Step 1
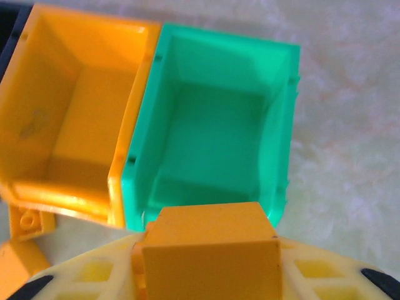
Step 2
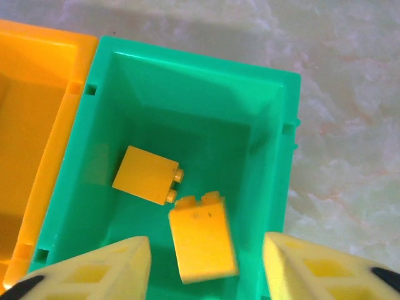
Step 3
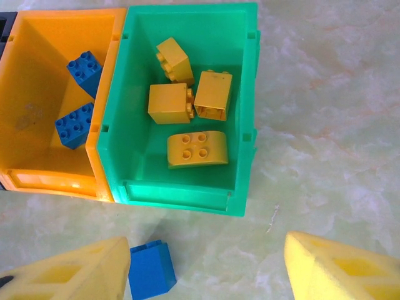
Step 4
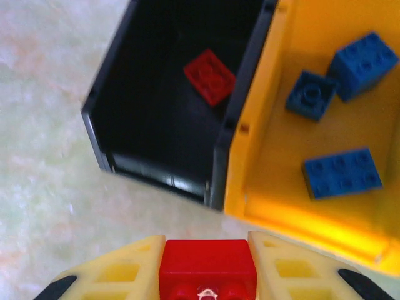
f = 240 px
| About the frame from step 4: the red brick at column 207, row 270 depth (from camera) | 6.9 centimetres |
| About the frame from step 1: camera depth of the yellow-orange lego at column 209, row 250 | 6.4 centimetres |
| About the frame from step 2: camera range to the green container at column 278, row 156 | 13.0 centimetres |
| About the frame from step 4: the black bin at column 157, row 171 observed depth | 19.7 centimetres |
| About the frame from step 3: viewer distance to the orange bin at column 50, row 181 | 23.3 centimetres |
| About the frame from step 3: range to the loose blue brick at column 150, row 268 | 20.8 centimetres |
